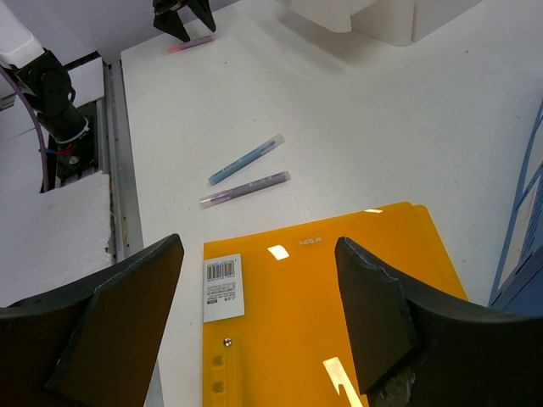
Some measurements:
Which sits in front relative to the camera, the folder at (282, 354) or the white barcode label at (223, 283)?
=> It looks like the folder is nearer.
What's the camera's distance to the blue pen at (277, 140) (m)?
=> 0.47 m or so.
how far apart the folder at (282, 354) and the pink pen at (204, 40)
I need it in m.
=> My estimate is 0.66 m.
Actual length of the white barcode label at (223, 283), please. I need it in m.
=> Somewhere around 0.07 m.
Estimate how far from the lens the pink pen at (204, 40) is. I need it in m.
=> 0.71 m or so.
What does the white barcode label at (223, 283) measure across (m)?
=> Approximately 0.04 m.
